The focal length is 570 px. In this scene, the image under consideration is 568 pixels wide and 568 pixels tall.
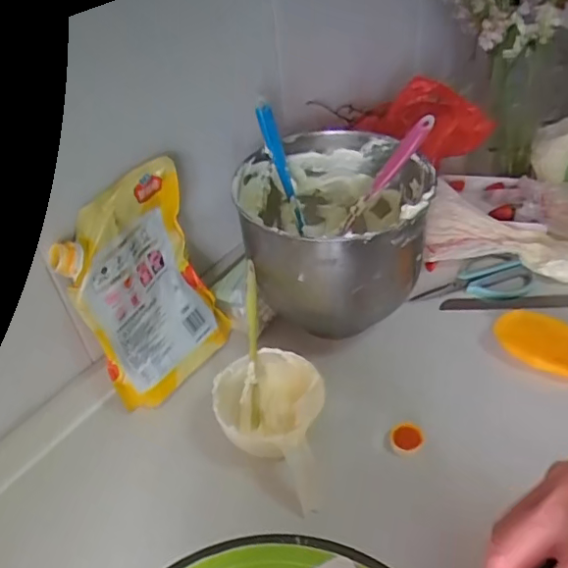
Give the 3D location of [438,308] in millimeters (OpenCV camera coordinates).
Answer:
(212, 34, 783)

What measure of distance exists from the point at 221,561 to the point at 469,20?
2.429 feet

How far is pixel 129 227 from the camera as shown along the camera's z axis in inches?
24.60

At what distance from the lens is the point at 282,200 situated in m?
0.773

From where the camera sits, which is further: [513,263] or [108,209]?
[513,263]

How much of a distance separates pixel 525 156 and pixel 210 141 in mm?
533

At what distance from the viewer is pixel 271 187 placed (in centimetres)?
75.7

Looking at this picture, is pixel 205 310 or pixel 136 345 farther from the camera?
pixel 205 310

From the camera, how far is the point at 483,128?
2.632ft

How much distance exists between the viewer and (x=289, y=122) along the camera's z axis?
88.9 cm

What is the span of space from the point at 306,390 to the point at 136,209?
275mm

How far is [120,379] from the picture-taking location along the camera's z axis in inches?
25.65

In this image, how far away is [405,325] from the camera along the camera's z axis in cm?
78.0

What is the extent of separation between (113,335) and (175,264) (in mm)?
125

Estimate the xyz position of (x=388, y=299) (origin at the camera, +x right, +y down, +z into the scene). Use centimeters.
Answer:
(12.1, 1.8, 66.1)

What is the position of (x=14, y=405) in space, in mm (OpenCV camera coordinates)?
(-337, 152, 710)

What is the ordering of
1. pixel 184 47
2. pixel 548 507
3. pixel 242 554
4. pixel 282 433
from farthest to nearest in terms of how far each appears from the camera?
1. pixel 184 47
2. pixel 282 433
3. pixel 242 554
4. pixel 548 507

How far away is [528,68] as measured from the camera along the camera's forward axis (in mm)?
902

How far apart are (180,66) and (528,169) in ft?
2.036

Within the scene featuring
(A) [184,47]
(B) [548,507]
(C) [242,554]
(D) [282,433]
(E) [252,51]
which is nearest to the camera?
(B) [548,507]

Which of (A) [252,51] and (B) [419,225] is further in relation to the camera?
(A) [252,51]

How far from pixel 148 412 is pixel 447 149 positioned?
1.869 ft

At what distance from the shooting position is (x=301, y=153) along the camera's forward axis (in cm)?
73.9
